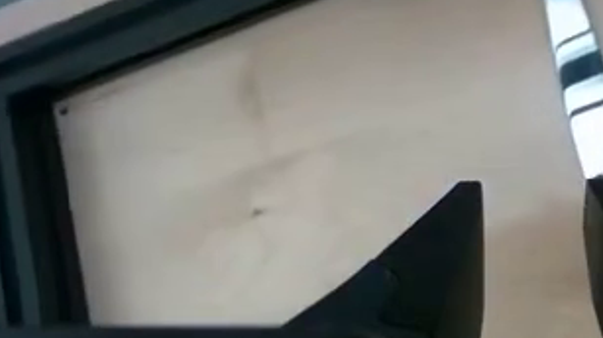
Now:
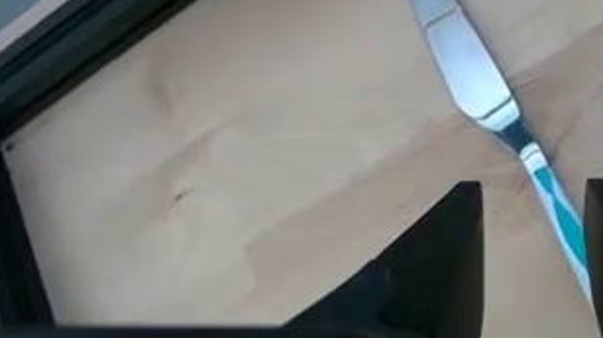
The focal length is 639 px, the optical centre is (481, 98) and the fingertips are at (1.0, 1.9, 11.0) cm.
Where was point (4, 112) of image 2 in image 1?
[73, 77]
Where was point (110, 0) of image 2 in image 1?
out of view
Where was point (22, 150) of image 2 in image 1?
[79, 118]
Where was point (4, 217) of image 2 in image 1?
[51, 190]
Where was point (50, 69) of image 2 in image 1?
[135, 43]
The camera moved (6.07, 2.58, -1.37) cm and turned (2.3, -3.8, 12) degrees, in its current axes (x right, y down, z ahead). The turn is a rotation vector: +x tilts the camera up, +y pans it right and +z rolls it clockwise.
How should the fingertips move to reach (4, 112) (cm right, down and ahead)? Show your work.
Match in image 1: (73, 77)
Lens distortion: small
With the camera's turn undone = (73, 77) rotated by (-2.3, 3.8, -12) degrees = (136, 181)
Shift in x = 136 - 4 = 132 px
Pixels from centre = 136 - 481 = -345 px
Depth = (focal length · move right - pixels from centre · move ahead) / shift = (639 · 6.07 - (-345) · (-1.37)) / 132 = (3878.73 - 472.65) / 132 = 3406.08 / 132 = 25.8 cm
Right of the camera ≈ -19.5 cm
Down from the camera ≈ 0.6 cm
From the fingertips = (right, down, depth) - fingertips = (-19.5, 0.6, 25.8) - (1.0, 1.9, 11.0) = (-20.5, -1.3, 14.8) cm
Is that point where the fingertips would close? no
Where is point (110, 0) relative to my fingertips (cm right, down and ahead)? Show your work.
Match in image 1: out of view, so can't triangulate
Depth ≈ 24.4 cm
Right of the camera = (x - centre x) · depth / focal length = (110 - 481) · 24.4 / 639 = -14.2 cm
Down from the camera = (y - centre y) · depth / focal length = (0 - 98) · 24.4 / 639 = -3.7 cm
From the fingertips = (right, down, depth) - fingertips = (-14.2, -3.7, 24.4) - (1.0, 1.9, 11.0) = (-15.2, -5.6, 13.4) cm
Is that point where the fingertips would close? no
